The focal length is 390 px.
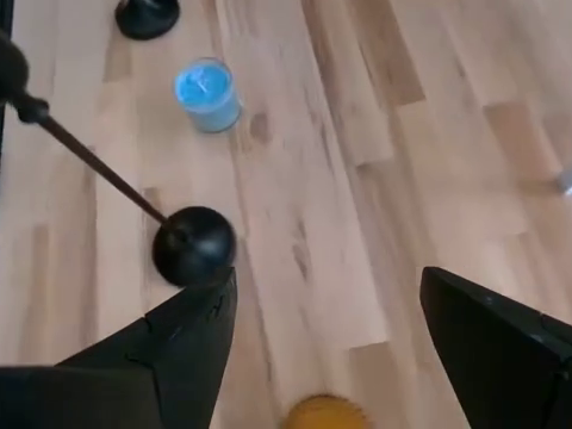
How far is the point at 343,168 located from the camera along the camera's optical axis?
0.334 m

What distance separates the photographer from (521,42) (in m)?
0.358

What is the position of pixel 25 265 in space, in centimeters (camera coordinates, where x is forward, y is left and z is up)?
(34.0, 22.5, -4.4)

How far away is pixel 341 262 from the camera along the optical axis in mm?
306

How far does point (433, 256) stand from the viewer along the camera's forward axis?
29.9 cm

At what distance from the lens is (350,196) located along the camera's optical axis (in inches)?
12.77

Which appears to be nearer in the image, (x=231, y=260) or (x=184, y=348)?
(x=184, y=348)

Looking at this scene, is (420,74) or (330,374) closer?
(330,374)

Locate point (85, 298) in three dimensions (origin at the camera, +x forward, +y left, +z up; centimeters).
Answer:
(32.2, 16.5, -6.9)

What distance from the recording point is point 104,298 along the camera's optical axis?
1.050 ft

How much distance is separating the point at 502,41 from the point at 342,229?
24.4cm

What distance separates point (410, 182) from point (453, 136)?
6.0cm

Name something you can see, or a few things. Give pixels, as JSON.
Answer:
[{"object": "amber cup", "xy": [322, 414]}]

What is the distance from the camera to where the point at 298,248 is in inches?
12.38

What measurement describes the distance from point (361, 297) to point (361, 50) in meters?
0.238

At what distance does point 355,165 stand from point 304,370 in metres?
0.172

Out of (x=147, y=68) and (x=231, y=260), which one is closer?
(x=231, y=260)

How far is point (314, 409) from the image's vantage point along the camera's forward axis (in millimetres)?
270
